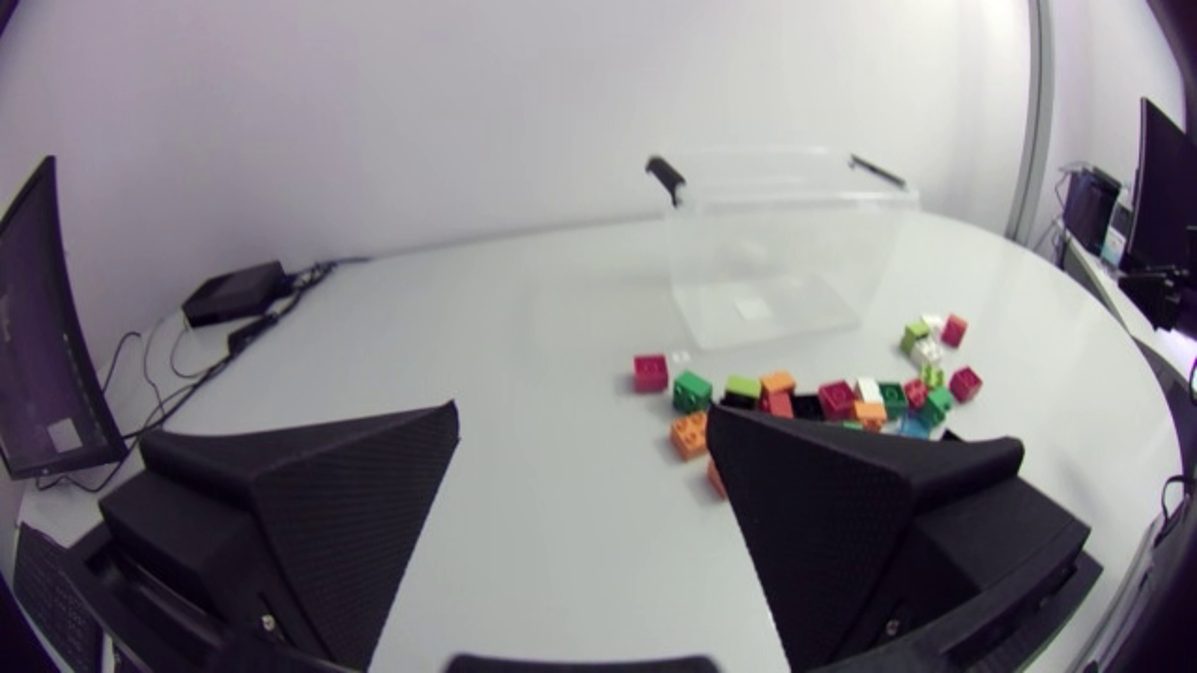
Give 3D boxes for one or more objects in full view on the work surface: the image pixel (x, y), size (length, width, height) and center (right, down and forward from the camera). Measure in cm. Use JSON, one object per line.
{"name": "red toy block", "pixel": [649, 372], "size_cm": [2.7, 2.6, 2.3], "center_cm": [5.2, 4.0, 41.1]}

